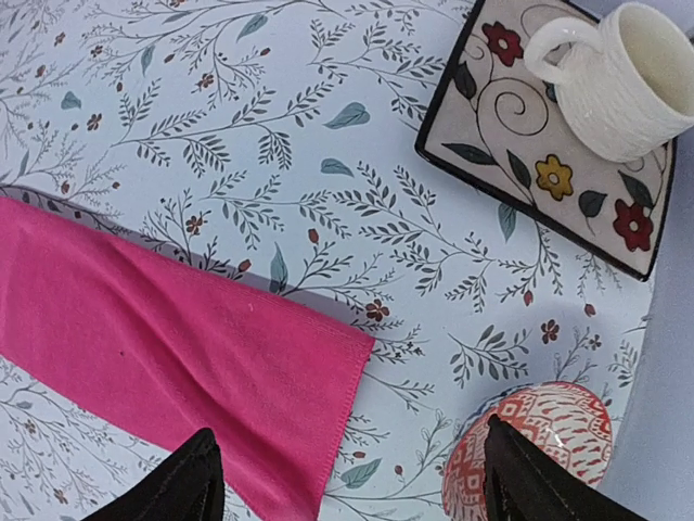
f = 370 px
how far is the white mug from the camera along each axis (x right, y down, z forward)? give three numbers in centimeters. 16.7, -10.8, 16.1
